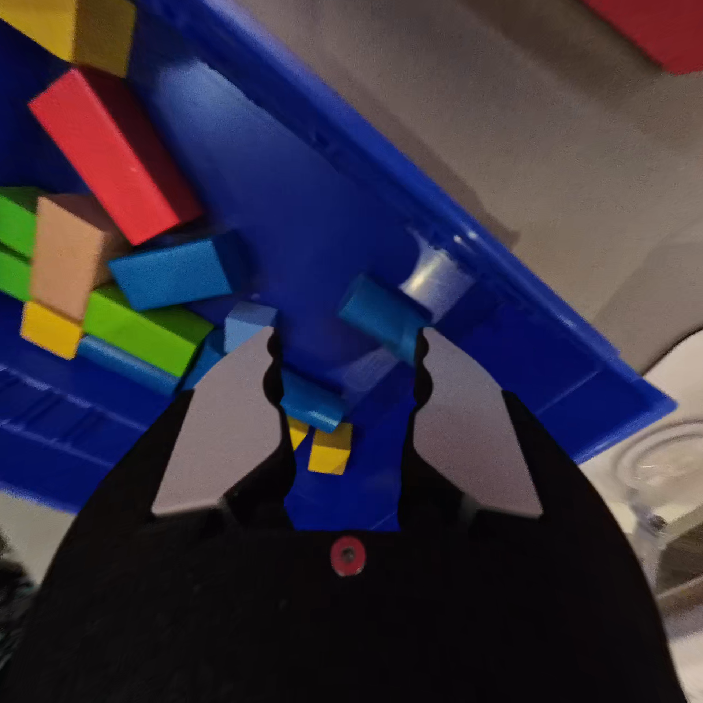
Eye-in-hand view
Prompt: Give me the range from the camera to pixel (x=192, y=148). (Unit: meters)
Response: 0.156

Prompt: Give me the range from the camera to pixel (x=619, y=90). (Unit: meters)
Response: 0.138

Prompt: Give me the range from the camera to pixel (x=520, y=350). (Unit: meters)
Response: 0.161

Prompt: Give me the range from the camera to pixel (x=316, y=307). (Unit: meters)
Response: 0.202

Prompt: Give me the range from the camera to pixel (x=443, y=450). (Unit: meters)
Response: 0.072

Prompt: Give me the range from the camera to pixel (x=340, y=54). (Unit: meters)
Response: 0.136

